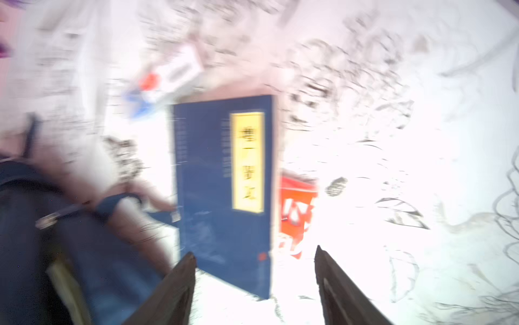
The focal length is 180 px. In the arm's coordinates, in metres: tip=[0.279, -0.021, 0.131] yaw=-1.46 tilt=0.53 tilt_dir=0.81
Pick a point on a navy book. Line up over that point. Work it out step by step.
Navy book: pixel (222, 130)
Where the gripper would land: (287, 202)
Offset right in the picture ≈ -0.064 m
Offset up in the picture ≈ 0.072 m
Picture right, in the arm's axes = (cos(yaw), sin(yaw)) = (cos(-1.46), sin(-1.46)) = (0.111, -0.994)
Picture up, in the arm's axes = (-sin(yaw), cos(yaw)) = (0.994, 0.111)
Move = offset right · picture right + offset up · picture up = -0.064 · (0.111, -0.994) + 0.072 · (0.994, 0.111) = (0.064, 0.072) m
Goal = tip + move = (0.279, -0.021) + (0.064, 0.072) = (0.343, 0.051) m
Distance to move = √(0.064² + 0.072²) = 0.096 m
Already lined up (within 0.02 m)? 0.096 ≥ 0.02, so no
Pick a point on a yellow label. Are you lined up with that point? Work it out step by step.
Yellow label: pixel (247, 130)
Where the gripper would land: (287, 202)
Offset right in the picture ≈ -0.035 m
Offset up in the picture ≈ 0.070 m
Picture right, in the arm's axes = (cos(yaw), sin(yaw)) = (cos(-1.46), sin(-1.46)) = (0.111, -0.994)
Picture up, in the arm's axes = (-sin(yaw), cos(yaw)) = (0.994, 0.111)
Move = offset right · picture right + offset up · picture up = -0.035 · (0.111, -0.994) + 0.070 · (0.994, 0.111) = (0.066, 0.043) m
Goal = tip + move = (0.279, -0.021) + (0.066, 0.043) = (0.345, 0.022) m
Distance to move = √(0.066² + 0.043²) = 0.079 m
Lined up (within 0.02 m)? 0.079 ≥ 0.02, so no
